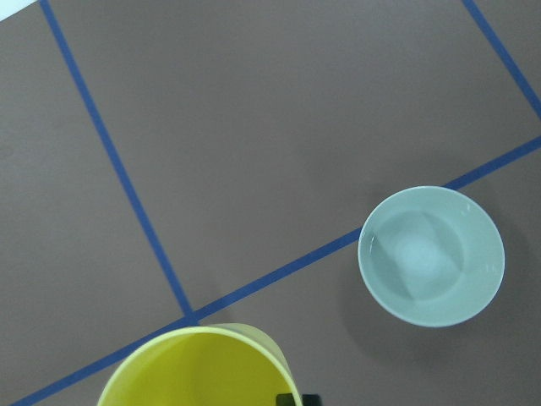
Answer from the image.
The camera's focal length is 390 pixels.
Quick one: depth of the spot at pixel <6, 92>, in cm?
The spot at pixel <6, 92> lies at roughly 40.0 cm from the camera.

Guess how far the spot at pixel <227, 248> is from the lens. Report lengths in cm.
The range from the camera to the spot at pixel <227, 248> is 36.0 cm.

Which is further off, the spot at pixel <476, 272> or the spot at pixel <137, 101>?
For the spot at pixel <476, 272> versus the spot at pixel <137, 101>, the deeper object is the spot at pixel <137, 101>.

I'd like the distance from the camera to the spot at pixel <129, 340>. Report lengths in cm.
The depth of the spot at pixel <129, 340> is 35.5 cm.

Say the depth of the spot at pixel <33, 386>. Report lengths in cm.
Measured from the camera, the spot at pixel <33, 386> is 35.6 cm away.

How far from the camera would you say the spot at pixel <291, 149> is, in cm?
The camera is separated from the spot at pixel <291, 149> by 37.0 cm.

